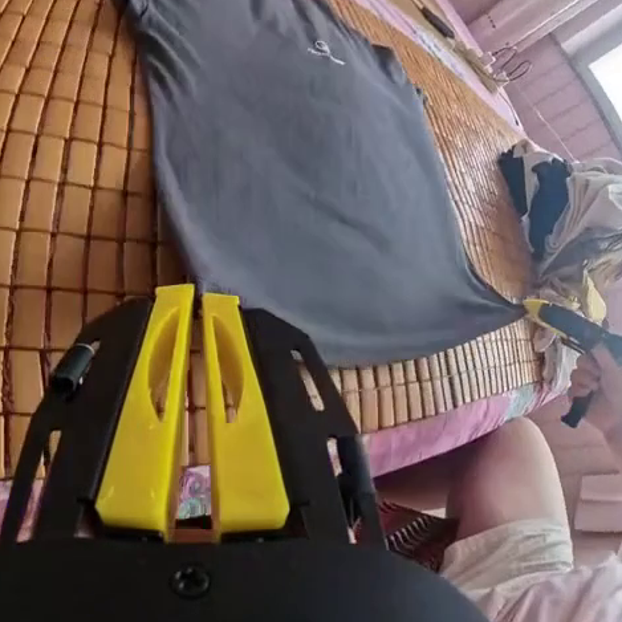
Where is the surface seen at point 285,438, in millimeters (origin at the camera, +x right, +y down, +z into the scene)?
(-4, 27, 78)

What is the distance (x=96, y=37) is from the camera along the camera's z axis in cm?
25.2

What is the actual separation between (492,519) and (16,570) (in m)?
0.569

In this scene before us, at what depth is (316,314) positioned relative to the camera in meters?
0.331

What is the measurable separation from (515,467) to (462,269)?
314 mm

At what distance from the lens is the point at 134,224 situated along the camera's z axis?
0.242 m

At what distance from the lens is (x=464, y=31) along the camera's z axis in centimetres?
137.0

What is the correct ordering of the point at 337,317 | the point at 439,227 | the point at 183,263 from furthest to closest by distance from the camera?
the point at 439,227 → the point at 337,317 → the point at 183,263

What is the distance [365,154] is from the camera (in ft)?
1.393

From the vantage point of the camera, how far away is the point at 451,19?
4.243 feet

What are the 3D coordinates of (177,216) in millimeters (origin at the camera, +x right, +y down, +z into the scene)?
(-95, -69, 253)

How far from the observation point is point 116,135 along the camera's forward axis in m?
0.243

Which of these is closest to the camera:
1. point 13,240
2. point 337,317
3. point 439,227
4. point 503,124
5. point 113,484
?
point 113,484

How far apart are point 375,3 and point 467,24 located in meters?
1.414

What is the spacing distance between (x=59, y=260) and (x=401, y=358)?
1.071 feet

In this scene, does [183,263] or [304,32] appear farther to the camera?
[304,32]

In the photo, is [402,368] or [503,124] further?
[503,124]

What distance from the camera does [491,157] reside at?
87.1 centimetres

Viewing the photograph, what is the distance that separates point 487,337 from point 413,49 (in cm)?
70.4

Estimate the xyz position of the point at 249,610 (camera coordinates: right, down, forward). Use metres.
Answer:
(-0.006, 0.044, 0.044)

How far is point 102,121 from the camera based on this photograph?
0.784 ft

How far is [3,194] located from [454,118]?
0.885 meters

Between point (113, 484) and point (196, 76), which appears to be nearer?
point (113, 484)
